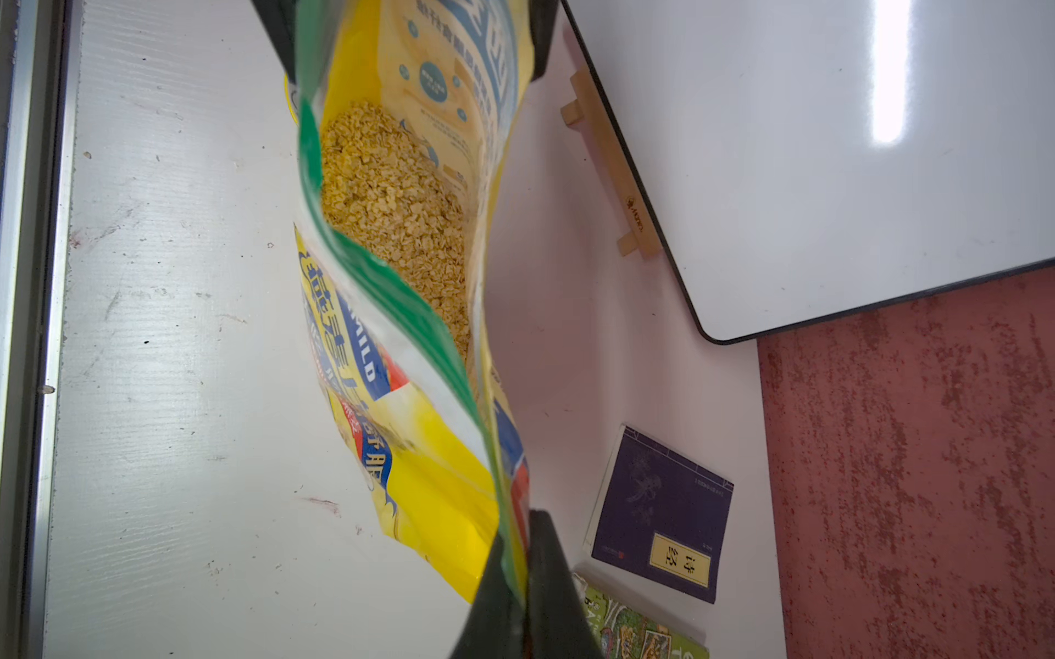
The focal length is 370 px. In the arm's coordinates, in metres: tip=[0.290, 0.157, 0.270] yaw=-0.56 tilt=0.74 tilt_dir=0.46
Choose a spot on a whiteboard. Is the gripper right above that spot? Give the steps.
Whiteboard: pixel (840, 135)
Where the gripper would land: (397, 427)
Offset right in the picture ~ 0.307 m
Offset up in the picture ~ 0.223 m
Picture right, in the arm's axes = (cos(yaw), sin(yaw)) = (cos(-0.56), sin(-0.56)) = (0.847, -0.531)
Picture up, in the arm's axes = (-sin(yaw), cos(yaw)) = (0.531, 0.847)
Move = offset right * picture right + offset up * picture up = 0.307 * (0.847, -0.531) + 0.223 * (0.531, 0.847) = (0.378, 0.026) m
Goal = tip + move = (0.290, 0.157) + (0.378, 0.026) = (0.668, 0.183) m
Length of the move = sqrt(0.378**2 + 0.026**2) = 0.379 m
Lined up (within 0.02 m)? 0.379 >= 0.02, so no
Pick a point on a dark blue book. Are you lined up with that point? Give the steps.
Dark blue book: pixel (661, 511)
Where the gripper would land: (397, 427)
Offset right in the picture ~ 0.291 m
Offset up in the picture ~ -0.096 m
Picture right, in the arm's axes = (cos(yaw), sin(yaw)) = (cos(-0.56), sin(-0.56)) = (0.847, -0.531)
Picture up, in the arm's axes = (-sin(yaw), cos(yaw)) = (0.531, 0.847)
Move = offset right * picture right + offset up * picture up = 0.291 * (0.847, -0.531) + (-0.096) * (0.531, 0.847) = (0.196, -0.236) m
Goal = tip + move = (0.290, 0.157) + (0.196, -0.236) = (0.486, -0.079) m
Length of the move = sqrt(0.196**2 + (-0.236)**2) = 0.307 m
Lined up (within 0.02 m)? 0.307 >= 0.02, so no
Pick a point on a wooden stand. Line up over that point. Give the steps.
Wooden stand: pixel (584, 108)
Where the gripper would land: (397, 427)
Offset right in the picture ~ 0.162 m
Offset up in the picture ~ 0.300 m
Picture right, in the arm's axes = (cos(yaw), sin(yaw)) = (cos(-0.56), sin(-0.56)) = (0.847, -0.531)
Picture up, in the arm's axes = (-sin(yaw), cos(yaw)) = (0.531, 0.847)
Move = offset right * picture right + offset up * picture up = 0.162 * (0.847, -0.531) + 0.300 * (0.531, 0.847) = (0.297, 0.168) m
Goal = tip + move = (0.290, 0.157) + (0.297, 0.168) = (0.587, 0.325) m
Length of the move = sqrt(0.297**2 + 0.168**2) = 0.341 m
Lined up to begin with (within 0.02 m)? 0.341 >= 0.02, so no
